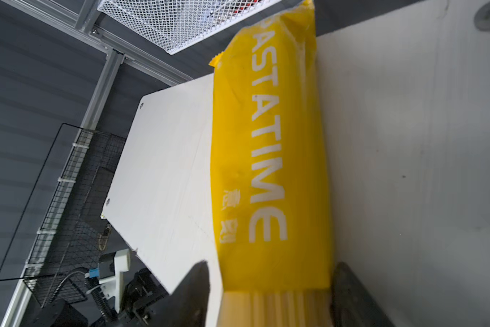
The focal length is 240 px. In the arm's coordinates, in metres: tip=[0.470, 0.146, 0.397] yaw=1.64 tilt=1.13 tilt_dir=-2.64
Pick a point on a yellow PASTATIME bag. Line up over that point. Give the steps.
Yellow PASTATIME bag: pixel (266, 170)
Going straight down, the gripper lands at: (268, 276)
Error right in the picture ≈ 0.006 m
Error up in the picture ≈ 0.038 m
Picture right, in the arm's axes = (cos(yaw), sin(yaw)) = (cos(1.64), sin(1.64)) = (-0.069, 0.998)
Picture up, in the arm's axes = (-sin(yaw), cos(yaw)) = (-0.998, -0.069)
Move = error right × picture right + error up × picture up = 0.006 × (-0.069, 0.998) + 0.038 × (-0.998, -0.069) = (-0.038, 0.003) m
New position = tip + move = (0.470, 0.146) + (-0.038, 0.003) = (0.432, 0.149) m
Length of the move = √((-0.038)² + 0.003²) = 0.038 m
Already lined up (within 0.02 m)? 0.038 ≥ 0.02, so no
